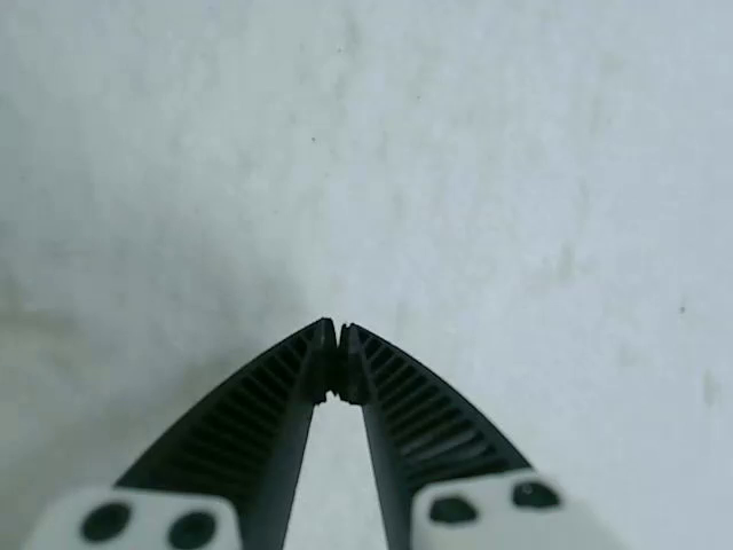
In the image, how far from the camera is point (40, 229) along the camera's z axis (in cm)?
13.4

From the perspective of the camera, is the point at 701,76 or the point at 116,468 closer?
the point at 116,468

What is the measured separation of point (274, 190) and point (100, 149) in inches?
1.85

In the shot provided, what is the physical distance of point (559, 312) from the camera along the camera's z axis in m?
0.199

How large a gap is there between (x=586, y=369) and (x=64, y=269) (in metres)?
0.184

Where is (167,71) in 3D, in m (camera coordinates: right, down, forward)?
(-0.059, -0.058, 0.147)

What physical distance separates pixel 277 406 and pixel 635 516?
190 mm

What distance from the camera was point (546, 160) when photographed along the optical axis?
0.194 m

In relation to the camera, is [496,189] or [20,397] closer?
[20,397]

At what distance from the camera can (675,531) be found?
22.8 cm

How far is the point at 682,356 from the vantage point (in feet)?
0.744

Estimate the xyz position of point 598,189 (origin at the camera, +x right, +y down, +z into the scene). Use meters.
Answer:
(0.087, -0.034, 0.203)

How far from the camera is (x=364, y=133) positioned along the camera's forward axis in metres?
0.167

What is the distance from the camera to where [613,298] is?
0.688 ft

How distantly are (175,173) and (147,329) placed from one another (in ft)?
0.145

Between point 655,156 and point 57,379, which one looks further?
point 655,156

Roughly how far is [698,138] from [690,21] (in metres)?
0.051

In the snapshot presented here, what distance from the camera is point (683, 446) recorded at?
9.00 inches

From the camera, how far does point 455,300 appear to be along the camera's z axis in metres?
0.180

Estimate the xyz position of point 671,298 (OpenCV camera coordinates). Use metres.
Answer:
(0.126, 0.010, 0.223)

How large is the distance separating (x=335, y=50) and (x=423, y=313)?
90mm
